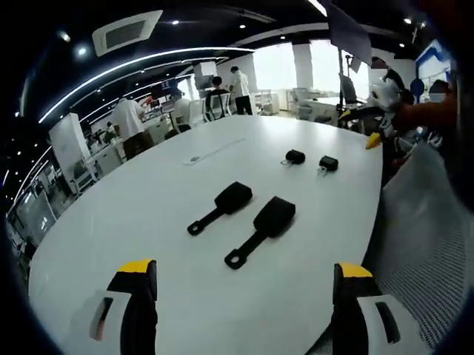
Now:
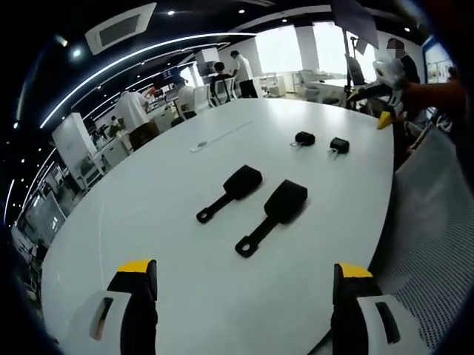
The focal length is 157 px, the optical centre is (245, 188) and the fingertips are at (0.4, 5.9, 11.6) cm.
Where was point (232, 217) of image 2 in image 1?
[222, 230]
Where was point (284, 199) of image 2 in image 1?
[273, 214]
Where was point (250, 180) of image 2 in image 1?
[241, 196]
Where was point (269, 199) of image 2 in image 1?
[259, 214]
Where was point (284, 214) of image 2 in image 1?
[272, 228]
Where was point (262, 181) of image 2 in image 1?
[252, 197]
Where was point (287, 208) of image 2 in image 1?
[276, 223]
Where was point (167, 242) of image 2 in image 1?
[158, 252]
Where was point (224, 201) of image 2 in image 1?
[215, 215]
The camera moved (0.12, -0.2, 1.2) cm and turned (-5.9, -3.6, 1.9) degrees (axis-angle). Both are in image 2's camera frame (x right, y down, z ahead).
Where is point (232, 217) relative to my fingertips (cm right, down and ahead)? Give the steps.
Match in image 1: (222, 230)
Lens distortion: small
Without the rotation = (222, 230) rotated by (5.9, 3.6, -1.9) degrees = (233, 213)
Disparity in y = 213 - 217 = -4 px, too small to triangulate
Depth by eye: about 29.3 cm
Right of the camera = (x - centre x) * depth / focal length = (232 - 245) * 29.3 / 157 = -2.4 cm
Down from the camera = (y - centre y) * depth / focal length = (217 - 188) * 29.3 / 157 = 5.4 cm
From the fingertips = (right, down, depth) - fingertips = (-2.4, 5.4, 29.3) - (0.4, 5.9, 11.6) = (-2.8, -0.5, 17.7) cm
Would the fingertips close on that exact spot? no
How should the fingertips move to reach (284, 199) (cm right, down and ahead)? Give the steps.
Match in image 1: (273, 214)
Lens distortion: small
Without the rotation = (273, 214) rotated by (5.9, 3.6, -1.9) degrees = (284, 197)
Disparity in y = 197 - 199 = -2 px, too small to triangulate
Depth by eye: about 25.8 cm
Right of the camera: about 6.6 cm
Down from the camera: about 1.8 cm
From the fingertips = (right, down, depth) - fingertips = (6.6, 1.8, 25.8) - (0.4, 5.9, 11.6) = (6.2, -4.1, 14.2) cm
Would the fingertips close on that exact spot? no
